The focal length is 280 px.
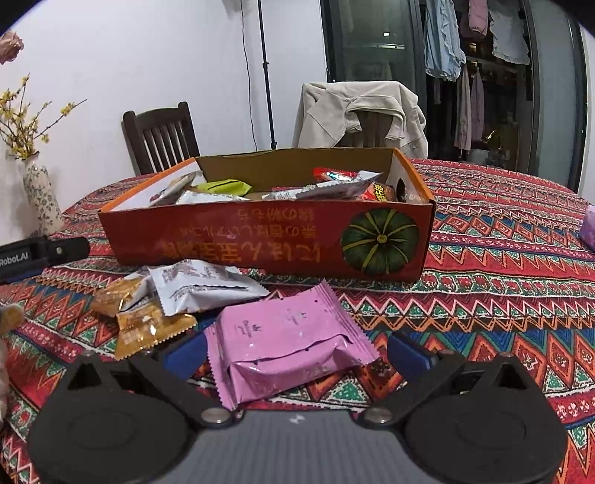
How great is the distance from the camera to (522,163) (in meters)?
2.46

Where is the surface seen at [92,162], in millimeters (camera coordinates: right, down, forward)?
(-646, -333, 640)

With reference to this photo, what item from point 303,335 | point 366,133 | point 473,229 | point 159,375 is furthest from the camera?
point 366,133

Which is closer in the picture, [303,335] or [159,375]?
[159,375]

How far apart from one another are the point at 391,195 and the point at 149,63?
111.3 centimetres

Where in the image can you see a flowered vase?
(40,197)

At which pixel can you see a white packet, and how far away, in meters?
(197, 282), 0.203 meters

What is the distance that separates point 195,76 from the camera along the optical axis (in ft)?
3.45

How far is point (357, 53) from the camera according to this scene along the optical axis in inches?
58.48

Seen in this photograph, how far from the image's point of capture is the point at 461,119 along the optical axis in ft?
7.54

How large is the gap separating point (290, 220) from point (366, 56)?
2014 mm

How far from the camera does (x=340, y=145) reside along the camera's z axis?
109.8cm

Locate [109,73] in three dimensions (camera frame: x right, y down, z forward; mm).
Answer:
(-643, -664, 592)

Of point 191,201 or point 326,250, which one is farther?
point 191,201

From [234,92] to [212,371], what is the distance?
1.72 metres

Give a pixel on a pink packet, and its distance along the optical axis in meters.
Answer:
[286,335], 0.143 meters

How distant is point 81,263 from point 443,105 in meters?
3.41

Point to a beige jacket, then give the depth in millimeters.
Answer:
[330,114], 1016 millimeters

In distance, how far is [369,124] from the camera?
1027mm

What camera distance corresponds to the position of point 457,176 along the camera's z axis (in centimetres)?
47.7

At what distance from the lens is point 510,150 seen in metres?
2.60

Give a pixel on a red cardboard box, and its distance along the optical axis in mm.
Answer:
(260, 242), 222 mm
